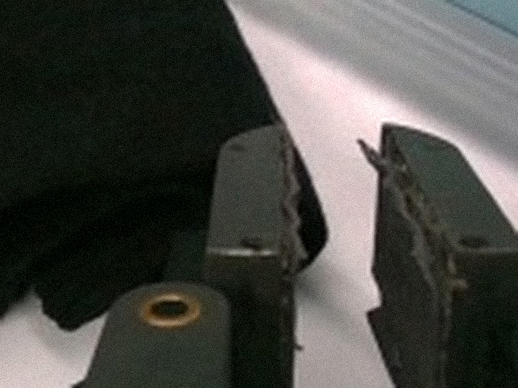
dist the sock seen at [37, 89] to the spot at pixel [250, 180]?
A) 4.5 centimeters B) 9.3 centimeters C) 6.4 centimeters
A)

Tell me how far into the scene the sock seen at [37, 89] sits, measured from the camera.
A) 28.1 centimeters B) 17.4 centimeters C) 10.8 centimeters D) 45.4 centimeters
C)

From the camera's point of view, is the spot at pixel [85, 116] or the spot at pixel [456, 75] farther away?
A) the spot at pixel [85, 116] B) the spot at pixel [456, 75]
B)

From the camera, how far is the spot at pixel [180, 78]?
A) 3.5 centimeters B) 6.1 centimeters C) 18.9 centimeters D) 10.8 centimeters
D)

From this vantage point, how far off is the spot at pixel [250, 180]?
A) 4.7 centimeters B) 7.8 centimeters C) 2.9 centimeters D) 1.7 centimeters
B)

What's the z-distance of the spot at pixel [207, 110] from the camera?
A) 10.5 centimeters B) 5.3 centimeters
A)

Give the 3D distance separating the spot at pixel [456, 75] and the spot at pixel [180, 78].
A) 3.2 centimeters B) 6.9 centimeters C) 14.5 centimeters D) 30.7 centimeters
B)

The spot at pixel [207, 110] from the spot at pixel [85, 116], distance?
1.7 centimeters

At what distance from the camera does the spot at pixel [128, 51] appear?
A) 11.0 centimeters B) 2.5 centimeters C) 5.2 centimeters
A)

